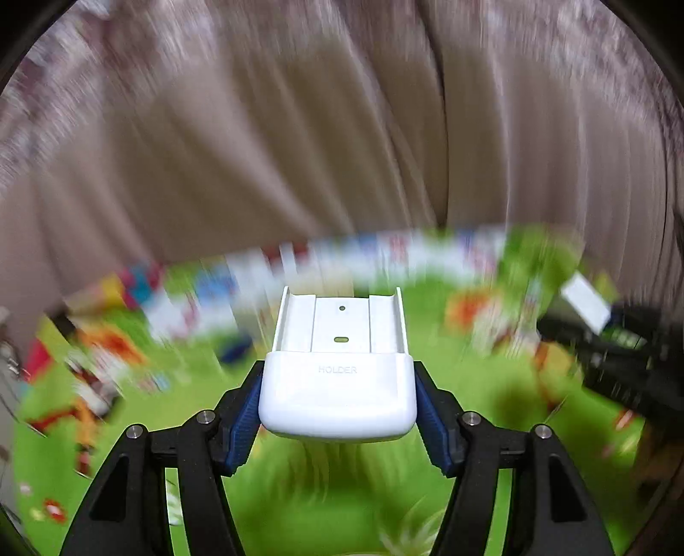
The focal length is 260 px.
Where in the image do you see the worktop, and how far from the camera (in m)? (Use "null" if it's out of view.)

<299, 492>, 0.168 metres

What is the depth value of the point at <460, 214>? Answer in m.

0.520

Which is farther out, the point at <473, 382> or the point at <122, 201>?

point at <122, 201>

Give the pixel coordinates of a curtain. (Use "null" if it's out of view.)

<342, 128>

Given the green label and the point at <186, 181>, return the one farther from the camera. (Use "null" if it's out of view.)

null

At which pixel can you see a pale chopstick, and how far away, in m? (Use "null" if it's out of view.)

null

Is a white holder visible? True or false?

True.

